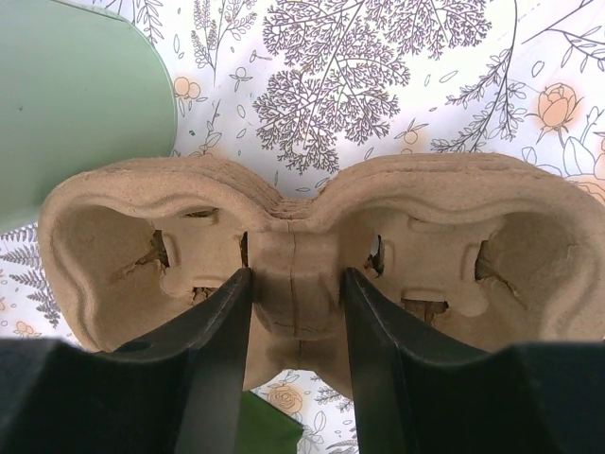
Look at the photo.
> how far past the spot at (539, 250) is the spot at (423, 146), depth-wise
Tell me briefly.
Just about 5.9 cm.
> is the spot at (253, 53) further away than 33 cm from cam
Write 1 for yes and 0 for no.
0
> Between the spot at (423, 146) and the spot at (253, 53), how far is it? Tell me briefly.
Somewhere around 10.1 cm.
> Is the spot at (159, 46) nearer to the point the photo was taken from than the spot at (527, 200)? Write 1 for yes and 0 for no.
0
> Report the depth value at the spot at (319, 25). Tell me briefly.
I'd estimate 18.4 cm.
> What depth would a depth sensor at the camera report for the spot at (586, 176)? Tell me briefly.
Maybe 18.1 cm.
